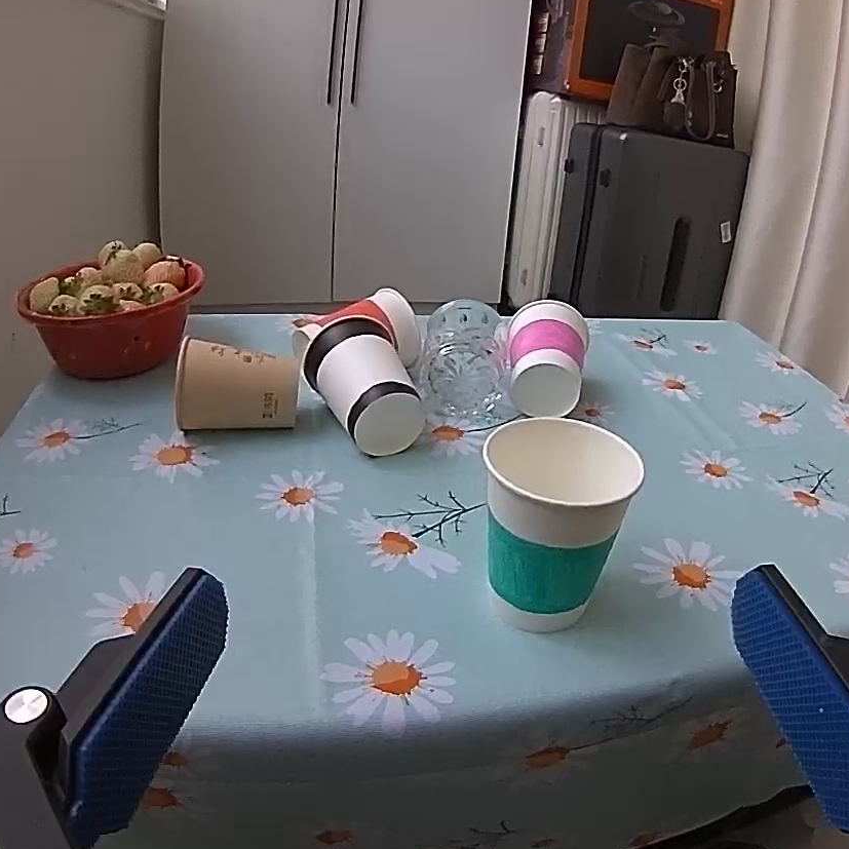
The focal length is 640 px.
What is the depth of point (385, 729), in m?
0.25
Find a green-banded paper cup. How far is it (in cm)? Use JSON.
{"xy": [534, 580], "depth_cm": 28.9}
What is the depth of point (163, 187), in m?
1.52
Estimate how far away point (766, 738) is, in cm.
34.5
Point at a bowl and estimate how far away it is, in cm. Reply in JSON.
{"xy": [118, 344], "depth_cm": 46.5}
